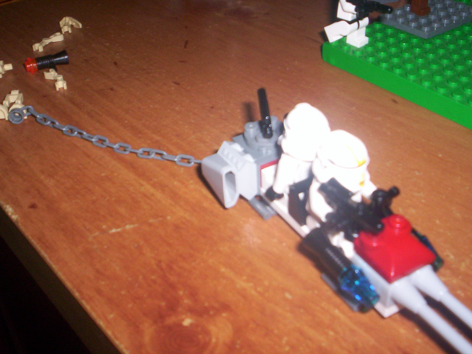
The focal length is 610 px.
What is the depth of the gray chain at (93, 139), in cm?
25.3
